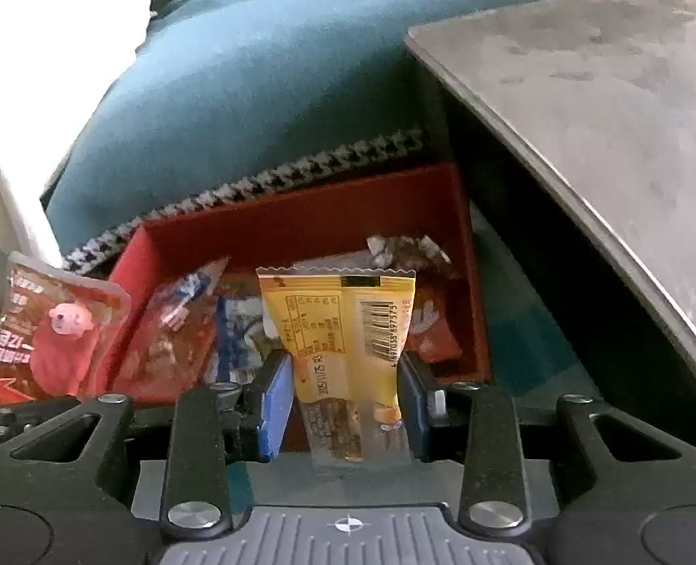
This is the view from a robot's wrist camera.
<question>Checking: how far is the yellow snack packet at (342, 331) from my camera right now in mm?</question>
<answer>135</answer>
<question>Checking: how far is the spot at pixel (252, 6) from my camera right now in mm?</question>
<answer>572</answer>
<question>Checking: how far is the spot at pixel (318, 424) from my camera right now in mm?</question>
<answer>155</answer>
<question>Checking: how far is the spot at pixel (310, 339) from my camera right now in mm?</question>
<answer>137</answer>
<question>Checking: how far is the spot at pixel (557, 385) from my camera right now in mm?</question>
<answer>294</answer>
<question>Checking: how far is the spot at pixel (604, 193) from my camera right now in mm?</question>
<answer>195</answer>
<question>Let me know the depth of the spot at pixel (189, 261). Measure in mm.</question>
<answer>447</answer>
<question>Using depth, how far is the yellow snack packet at (342, 331) from the spot at pixel (189, 261) in mm?</question>
<answer>344</answer>
